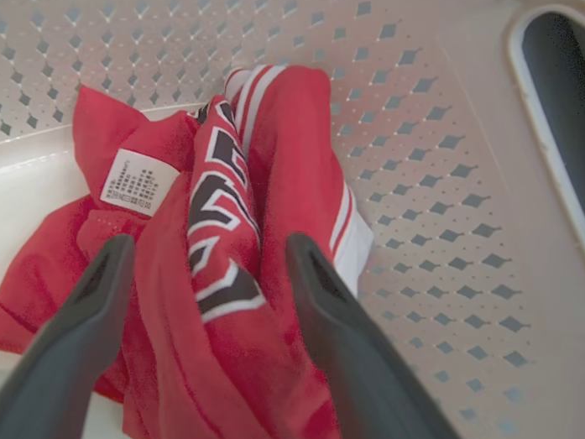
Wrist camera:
Operator: Along the viewing direction, how far away is the white label at 138,184? (Unit: millimetres) No need to be exact. Digits only.
Robot: 173
Operator: Along the viewing direction, how far away is the spot at 280,9? (Unit: millimetres) No need to be exact. Digits only.
Robot: 170
Operator: Along the viewing direction, how far away is the spot at 436,286? (Unit: millimetres) No need to be exact. Digits only.
Robot: 198
Operator: Along the viewing direction, how far away is the spot at 165,330? (Unit: millimetres) No need to be exact. Digits only.
Robot: 112
Operator: Along the viewing direction, how far away is the spot at 67,405? (Unit: millimetres) No need to be exact. Digits only.
Robot: 61
